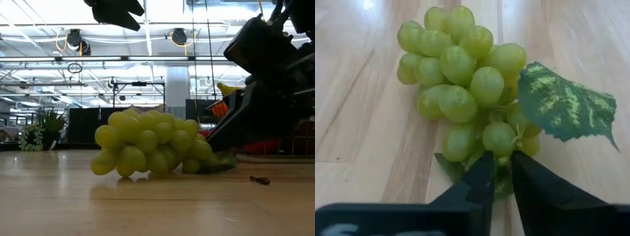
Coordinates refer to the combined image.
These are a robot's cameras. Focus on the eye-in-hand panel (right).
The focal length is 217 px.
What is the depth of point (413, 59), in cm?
13.0
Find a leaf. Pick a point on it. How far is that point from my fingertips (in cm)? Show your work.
Where the fingertips would meet: at (501, 158), depth: about 10.9 cm
Leaf: at (567, 103), depth: about 8.1 cm
Forward = object depth - fingertip depth = 8.1 - 10.9 = -2.8 cm
Right of the fingertips: about 2.2 cm
Down from the fingertips: about -2.5 cm
Total distance = sqrt(forward^2 + right^2 + down^2) = sqrt((-2.8)^2 + 2.2^2 + (-2.5)^2) = 4.4 cm
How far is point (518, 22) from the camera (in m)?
0.229
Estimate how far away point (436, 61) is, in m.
0.121
